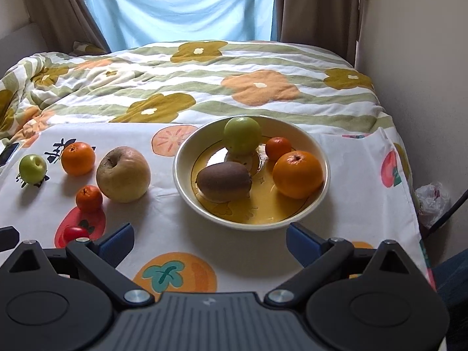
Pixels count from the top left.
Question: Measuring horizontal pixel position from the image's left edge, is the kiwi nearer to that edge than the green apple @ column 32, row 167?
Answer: no

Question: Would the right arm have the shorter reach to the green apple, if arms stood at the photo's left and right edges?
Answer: no

